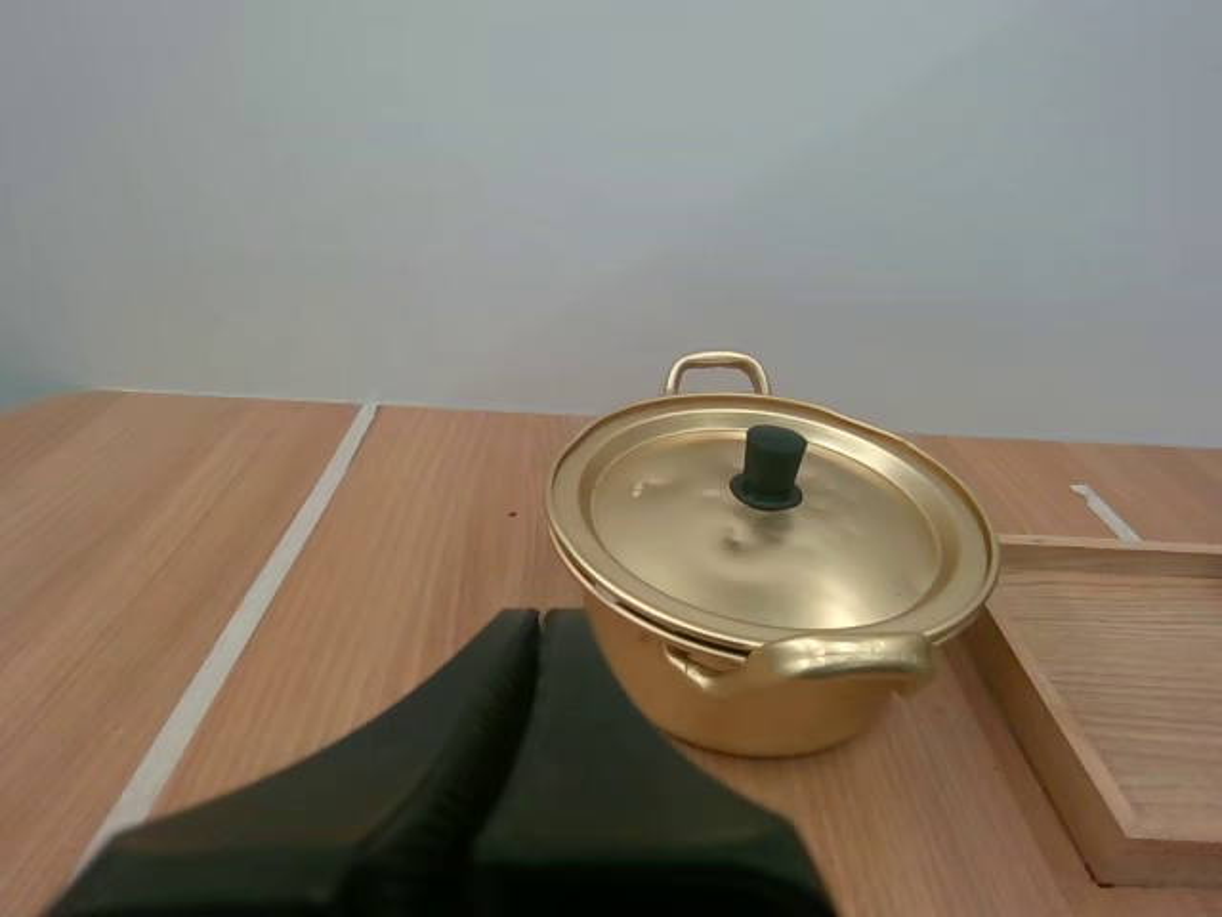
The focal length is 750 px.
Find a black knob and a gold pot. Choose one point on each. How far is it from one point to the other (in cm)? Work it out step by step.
Black knob: pixel (766, 486), depth ≈ 27.5 cm
Gold pot: pixel (774, 558), depth ≈ 25.3 cm
Offset in the image plane ≈ 2.4 cm
Depth offset = 27.5 − 25.3 = 2.2 cm
Total distance = √(offset in the image plane² + depth offset²) = √(2.4² + 2.2²) = 3.3 cm
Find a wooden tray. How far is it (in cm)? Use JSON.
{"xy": [1096, 644], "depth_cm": 32.0}
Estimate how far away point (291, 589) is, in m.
0.33
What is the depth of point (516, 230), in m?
0.43
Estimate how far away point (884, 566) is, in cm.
25.8
